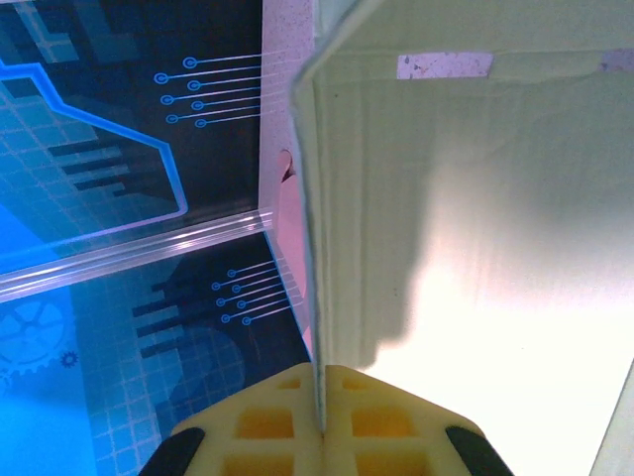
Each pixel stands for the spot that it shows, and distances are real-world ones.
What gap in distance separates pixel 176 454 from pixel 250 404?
0.057 feet

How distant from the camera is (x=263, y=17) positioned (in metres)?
0.43

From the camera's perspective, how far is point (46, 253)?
0.74 metres

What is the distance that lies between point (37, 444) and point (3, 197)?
0.42 m

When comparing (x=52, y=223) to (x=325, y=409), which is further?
(x=52, y=223)

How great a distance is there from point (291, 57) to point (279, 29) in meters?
0.04

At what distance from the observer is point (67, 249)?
0.75m

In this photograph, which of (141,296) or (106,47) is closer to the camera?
(106,47)

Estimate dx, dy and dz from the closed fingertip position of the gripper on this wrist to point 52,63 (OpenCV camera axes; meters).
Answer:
(-0.298, -0.233, 0.335)

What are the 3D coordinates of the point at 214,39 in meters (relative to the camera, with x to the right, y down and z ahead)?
(-0.126, -0.246, 0.468)

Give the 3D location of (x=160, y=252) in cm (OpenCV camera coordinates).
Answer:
(-33.3, 2.2, 81.9)

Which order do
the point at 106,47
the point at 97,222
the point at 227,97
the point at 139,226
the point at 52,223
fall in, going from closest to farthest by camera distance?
the point at 106,47
the point at 227,97
the point at 52,223
the point at 97,222
the point at 139,226

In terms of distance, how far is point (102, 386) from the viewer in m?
0.71

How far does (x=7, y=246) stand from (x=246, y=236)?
0.44 meters

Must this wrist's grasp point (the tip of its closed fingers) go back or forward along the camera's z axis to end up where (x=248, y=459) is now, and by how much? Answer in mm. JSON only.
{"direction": "back", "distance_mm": 34}

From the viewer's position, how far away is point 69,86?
459 millimetres

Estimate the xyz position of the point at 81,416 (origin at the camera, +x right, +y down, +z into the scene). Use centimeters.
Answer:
(-42.5, 31.2, 68.9)

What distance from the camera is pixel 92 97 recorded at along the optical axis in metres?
0.48

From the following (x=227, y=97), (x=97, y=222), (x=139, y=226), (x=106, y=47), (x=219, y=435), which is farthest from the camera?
(x=139, y=226)

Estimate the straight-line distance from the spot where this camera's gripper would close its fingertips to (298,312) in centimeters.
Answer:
64.4

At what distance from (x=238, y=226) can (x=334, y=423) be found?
822 millimetres

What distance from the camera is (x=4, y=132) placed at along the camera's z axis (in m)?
0.48

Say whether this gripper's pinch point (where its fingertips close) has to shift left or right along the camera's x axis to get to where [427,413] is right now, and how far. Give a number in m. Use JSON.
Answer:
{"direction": "right", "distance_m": 0.018}

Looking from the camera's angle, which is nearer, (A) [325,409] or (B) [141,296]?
(A) [325,409]

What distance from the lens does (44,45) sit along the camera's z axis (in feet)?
1.34

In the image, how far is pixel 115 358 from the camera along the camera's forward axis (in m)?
0.74

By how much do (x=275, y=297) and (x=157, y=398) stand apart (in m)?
0.29
